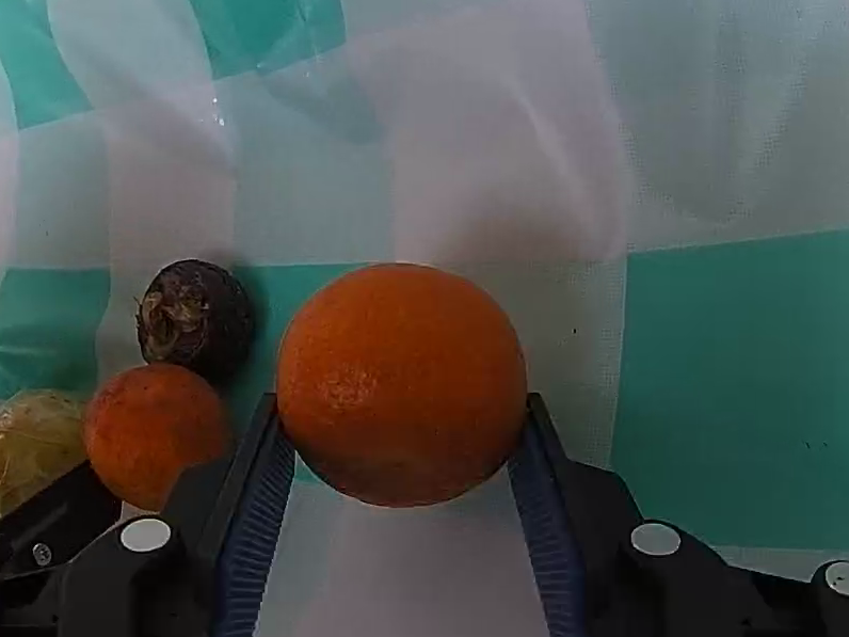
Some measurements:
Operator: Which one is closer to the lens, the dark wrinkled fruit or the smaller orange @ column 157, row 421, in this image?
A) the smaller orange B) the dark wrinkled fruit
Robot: A)
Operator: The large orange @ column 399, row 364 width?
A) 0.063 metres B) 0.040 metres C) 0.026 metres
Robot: B)
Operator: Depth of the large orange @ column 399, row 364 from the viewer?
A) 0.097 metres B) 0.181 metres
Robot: A)
